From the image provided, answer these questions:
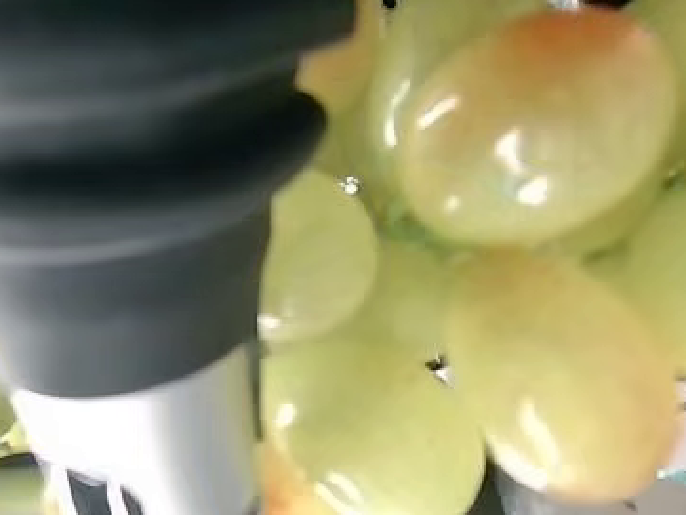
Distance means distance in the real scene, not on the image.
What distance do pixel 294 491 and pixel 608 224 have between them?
0.071 meters

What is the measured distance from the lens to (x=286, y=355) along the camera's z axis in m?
0.092

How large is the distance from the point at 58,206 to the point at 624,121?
0.057 meters

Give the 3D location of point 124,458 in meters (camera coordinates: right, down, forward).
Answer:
(-0.024, 0.023, 0.070)

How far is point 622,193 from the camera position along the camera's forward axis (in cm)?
6.9

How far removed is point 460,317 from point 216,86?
0.046m

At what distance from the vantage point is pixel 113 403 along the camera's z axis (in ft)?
0.215

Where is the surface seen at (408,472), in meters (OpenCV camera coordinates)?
(0.010, 0.031, 0.085)

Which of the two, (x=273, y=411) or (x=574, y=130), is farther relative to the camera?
(x=273, y=411)

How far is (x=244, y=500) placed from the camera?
0.080 m

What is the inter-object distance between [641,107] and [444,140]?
22mm

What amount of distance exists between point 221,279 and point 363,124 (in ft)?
0.124

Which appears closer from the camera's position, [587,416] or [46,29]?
[46,29]

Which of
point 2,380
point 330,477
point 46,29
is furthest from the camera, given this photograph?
point 330,477

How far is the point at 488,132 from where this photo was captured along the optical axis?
67 millimetres

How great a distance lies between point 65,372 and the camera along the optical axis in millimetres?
63

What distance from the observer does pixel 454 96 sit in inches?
2.75

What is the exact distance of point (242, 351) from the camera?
0.070 meters

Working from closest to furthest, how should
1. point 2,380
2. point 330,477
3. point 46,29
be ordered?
point 46,29 < point 2,380 < point 330,477

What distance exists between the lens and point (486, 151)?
6.7 centimetres

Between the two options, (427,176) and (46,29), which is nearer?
(46,29)

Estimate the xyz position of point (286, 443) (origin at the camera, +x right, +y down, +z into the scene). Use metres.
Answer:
(-0.008, 0.028, 0.092)
